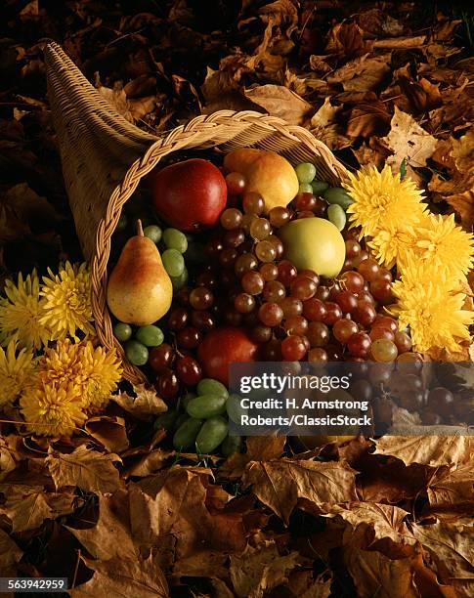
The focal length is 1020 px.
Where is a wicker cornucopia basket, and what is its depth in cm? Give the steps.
Position in the image: (136, 154)
Endpoints: (65, 178), (306, 131)
Size in pixels = √((306 - 65)² + (178 - 131)²) = 246 px
Real size ≈ 25.1 cm
Distance = focal length × real size / size in pixels = 1020 × 25.1 / 246 = 104.1 cm
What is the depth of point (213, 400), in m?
0.949
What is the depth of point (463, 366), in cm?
98.0
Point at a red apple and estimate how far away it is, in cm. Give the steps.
Position in the image: (189, 193)
Endpoints: (152, 190), (226, 198)
Size in pixels = √((226 - 152)² + (198 - 190)²) = 74 px
Real size ≈ 7.3 cm
Distance = focal length × real size / size in pixels = 1020 × 7.3 / 74 = 100.6 cm
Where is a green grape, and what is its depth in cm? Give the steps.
Position in the image: (206, 406)
Endpoints: (186, 409), (225, 403)
Size in pixels = √((225 - 186)² + (409 - 403)²) = 39 px
Real size ≈ 3.7 cm
Distance = focal length × real size / size in pixels = 1020 × 3.7 / 39 = 96.8 cm
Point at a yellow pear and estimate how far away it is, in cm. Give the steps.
Position in the image: (139, 283)
Endpoints: (138, 325), (139, 220)
Size in pixels = √((139 - 138)² + (325 - 220)²) = 105 px
Real size ≈ 10.0 cm
Distance = focal length × real size / size in pixels = 1020 × 10.0 / 105 = 97.1 cm
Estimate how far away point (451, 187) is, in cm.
122.8
